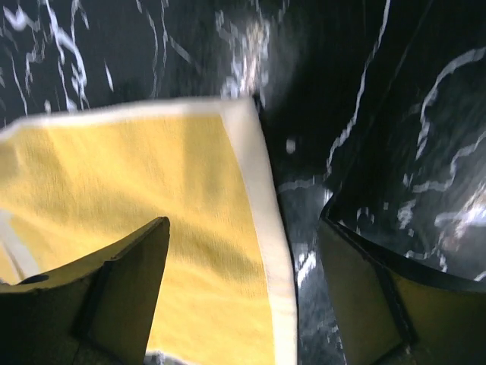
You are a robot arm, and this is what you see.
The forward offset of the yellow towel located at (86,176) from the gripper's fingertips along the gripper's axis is 5.3 cm.
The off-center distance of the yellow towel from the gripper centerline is 10.6 cm to the left.
